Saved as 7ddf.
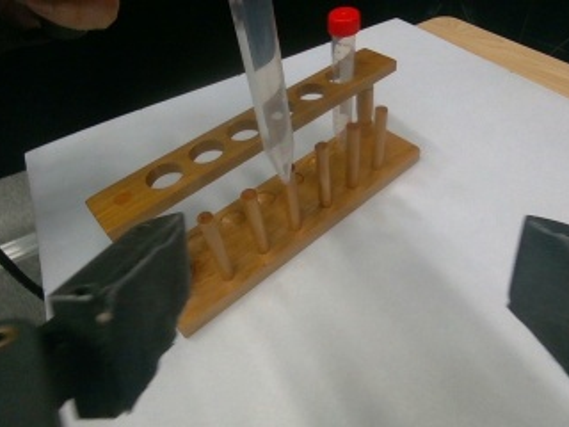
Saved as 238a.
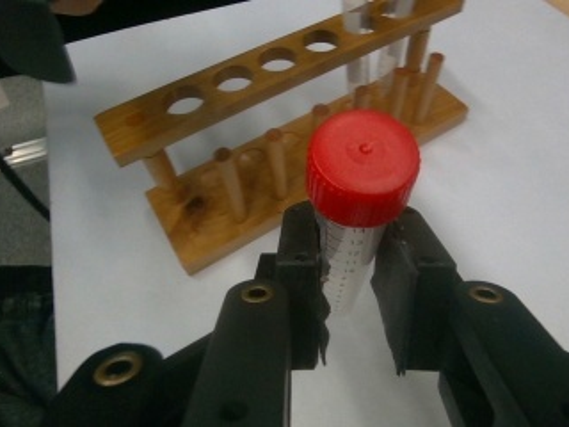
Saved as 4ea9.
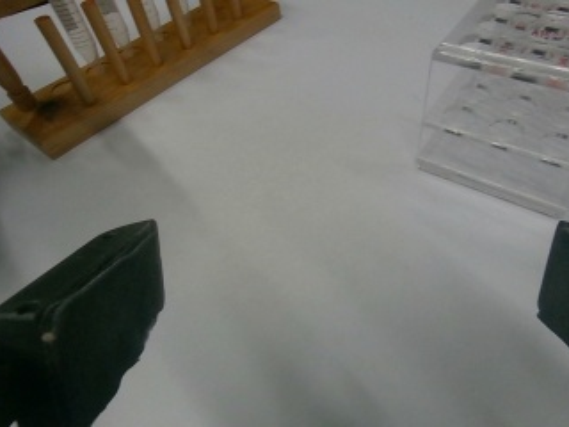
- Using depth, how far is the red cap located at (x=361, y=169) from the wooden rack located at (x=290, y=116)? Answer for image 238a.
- 26.1cm
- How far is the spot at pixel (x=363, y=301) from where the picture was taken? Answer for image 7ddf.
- 25.5cm
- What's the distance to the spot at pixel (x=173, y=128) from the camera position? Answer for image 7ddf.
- 42.0cm
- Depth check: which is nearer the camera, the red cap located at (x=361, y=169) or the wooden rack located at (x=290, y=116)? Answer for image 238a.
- the red cap
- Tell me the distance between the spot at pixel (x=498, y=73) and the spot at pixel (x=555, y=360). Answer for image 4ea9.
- 11.9cm
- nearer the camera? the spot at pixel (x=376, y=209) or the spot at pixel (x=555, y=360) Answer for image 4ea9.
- the spot at pixel (x=555, y=360)
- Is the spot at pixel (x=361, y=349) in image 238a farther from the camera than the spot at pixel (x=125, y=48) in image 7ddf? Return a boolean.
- false
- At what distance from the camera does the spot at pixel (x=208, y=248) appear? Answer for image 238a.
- 23.9cm
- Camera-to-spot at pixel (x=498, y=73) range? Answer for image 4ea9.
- 15.7cm
